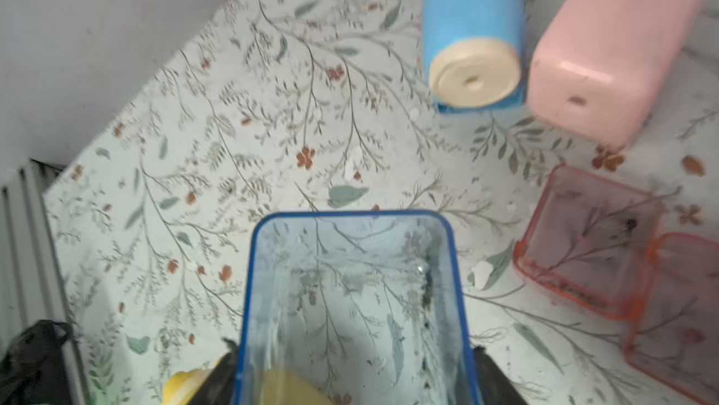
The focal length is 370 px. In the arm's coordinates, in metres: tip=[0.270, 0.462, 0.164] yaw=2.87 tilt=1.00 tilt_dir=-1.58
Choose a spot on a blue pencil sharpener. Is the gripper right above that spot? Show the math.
Blue pencil sharpener: at (473, 29)
Going straight down, the gripper lands at: (452, 378)
Gap right in the image ≈ 0.042 m
Gap up in the image ≈ 0.146 m
Image right, in the arm's axes = (cos(yaw), sin(yaw)) = (cos(2.87), sin(2.87)) = (-0.963, 0.268)
Image up, in the arm's axes = (-sin(yaw), cos(yaw)) = (-0.268, -0.963)
Move = gap right × image right + gap up × image up = 0.042 × (-0.963, 0.268) + 0.146 × (-0.268, -0.963) = (-0.080, -0.129) m
New position = tip + move = (0.270, 0.462) + (-0.080, -0.129) = (0.190, 0.333) m
Distance to move = √((-0.080)² + (-0.129)²) = 0.152 m
Lined up (within 0.02 m)? 0.152 ≥ 0.02, so no
